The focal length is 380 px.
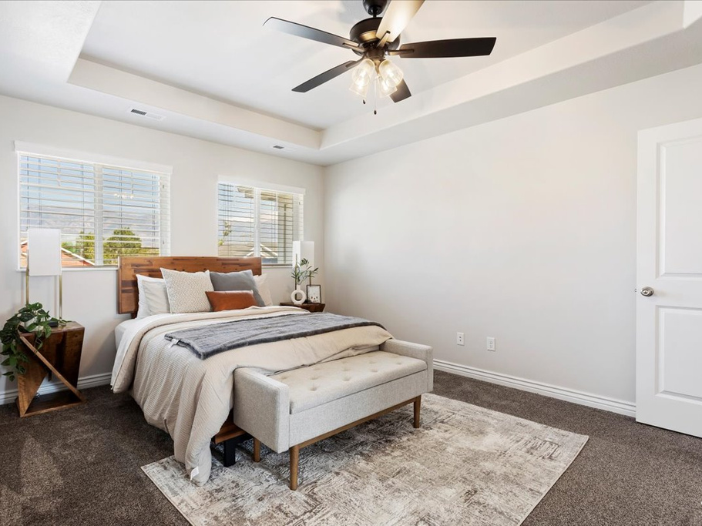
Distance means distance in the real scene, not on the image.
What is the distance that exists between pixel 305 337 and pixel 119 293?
2.12 metres

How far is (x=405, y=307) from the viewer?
14.7 ft

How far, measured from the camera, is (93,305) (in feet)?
11.5

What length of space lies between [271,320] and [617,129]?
3.07 meters

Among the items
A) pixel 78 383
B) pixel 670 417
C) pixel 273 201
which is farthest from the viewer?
pixel 273 201

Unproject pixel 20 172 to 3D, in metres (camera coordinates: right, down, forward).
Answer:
(-2.79, -0.76, 3.16)

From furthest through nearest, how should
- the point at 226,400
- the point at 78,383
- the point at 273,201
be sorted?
the point at 273,201 > the point at 78,383 > the point at 226,400

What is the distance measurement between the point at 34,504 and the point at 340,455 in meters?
1.52

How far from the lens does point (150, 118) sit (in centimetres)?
357

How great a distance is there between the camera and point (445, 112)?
137 inches

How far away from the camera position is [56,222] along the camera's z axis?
11.0ft

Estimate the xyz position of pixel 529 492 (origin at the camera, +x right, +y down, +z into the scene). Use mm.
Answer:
(895, 1157, 1961)

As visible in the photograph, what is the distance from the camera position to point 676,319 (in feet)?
8.82

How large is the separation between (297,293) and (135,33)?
3.08m

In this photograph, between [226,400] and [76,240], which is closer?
[226,400]

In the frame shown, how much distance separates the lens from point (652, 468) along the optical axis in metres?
2.20

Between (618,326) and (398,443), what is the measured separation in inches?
77.1

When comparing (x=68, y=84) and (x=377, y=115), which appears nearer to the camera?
(x=68, y=84)

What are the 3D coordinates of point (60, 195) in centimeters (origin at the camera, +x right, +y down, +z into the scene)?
(-261, -60, 338)

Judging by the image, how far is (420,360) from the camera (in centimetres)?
276

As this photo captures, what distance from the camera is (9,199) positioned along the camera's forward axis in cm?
309

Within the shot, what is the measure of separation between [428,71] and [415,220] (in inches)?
64.5

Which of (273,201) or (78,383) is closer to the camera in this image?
(78,383)
